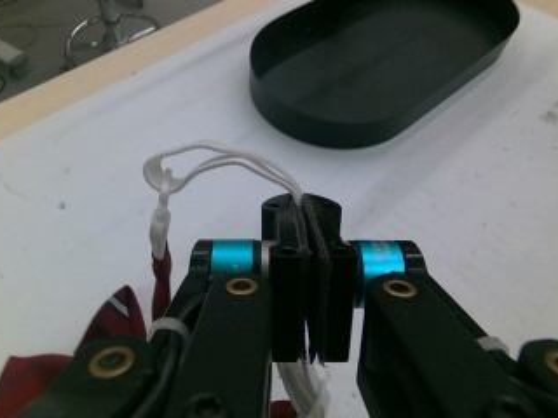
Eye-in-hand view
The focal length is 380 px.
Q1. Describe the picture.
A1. A black robot gripper with teal parts holds a white cord attached to dark red fabric above a white table with a black oval tray on it.

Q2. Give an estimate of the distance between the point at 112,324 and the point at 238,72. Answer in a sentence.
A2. The distance of the point at 112,324 from the point at 238,72 is about 9.7in.

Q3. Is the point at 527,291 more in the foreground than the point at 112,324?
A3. no

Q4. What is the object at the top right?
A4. It is a black oval tray.

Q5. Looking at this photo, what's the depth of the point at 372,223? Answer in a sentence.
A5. The distance from the camera to the point at 372,223 is 10.5in.

